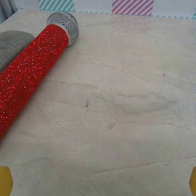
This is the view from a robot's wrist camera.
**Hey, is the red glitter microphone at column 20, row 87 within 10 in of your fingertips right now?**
Yes.

